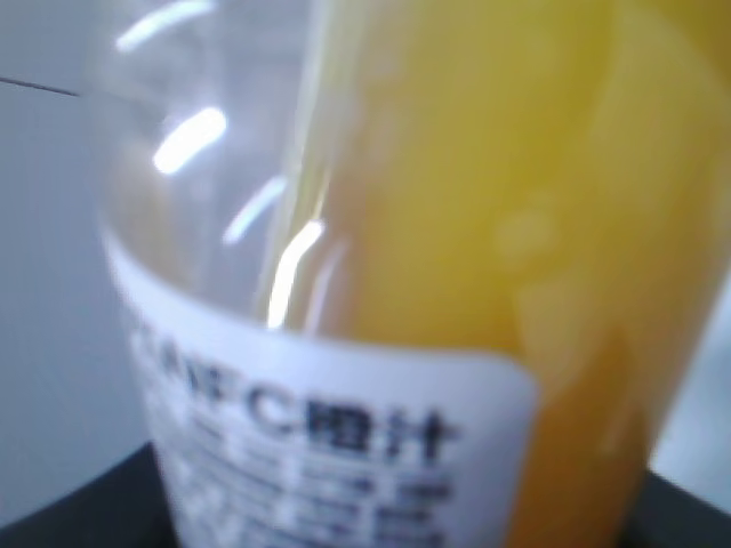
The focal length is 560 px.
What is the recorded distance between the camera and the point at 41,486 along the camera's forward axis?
371 millimetres

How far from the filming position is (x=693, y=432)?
15.1 centimetres

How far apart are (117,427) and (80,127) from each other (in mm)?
241

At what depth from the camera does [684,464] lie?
15.5 centimetres

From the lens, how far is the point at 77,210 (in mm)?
438

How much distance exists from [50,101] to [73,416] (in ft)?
0.84

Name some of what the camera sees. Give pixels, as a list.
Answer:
- NFC orange juice (480, 228)

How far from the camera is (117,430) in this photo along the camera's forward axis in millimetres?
392

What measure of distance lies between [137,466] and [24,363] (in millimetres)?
381

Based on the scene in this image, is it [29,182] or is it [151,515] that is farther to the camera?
[29,182]

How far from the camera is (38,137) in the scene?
452 millimetres

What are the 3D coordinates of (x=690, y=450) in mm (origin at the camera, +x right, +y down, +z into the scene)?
(87, 52, 153)

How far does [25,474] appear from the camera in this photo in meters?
0.37

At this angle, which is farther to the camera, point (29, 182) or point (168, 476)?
point (29, 182)

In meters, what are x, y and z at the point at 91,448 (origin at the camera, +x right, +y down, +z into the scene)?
(-0.188, 0.130, 0.385)

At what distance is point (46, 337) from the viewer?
1.325ft

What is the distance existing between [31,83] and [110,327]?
220 millimetres
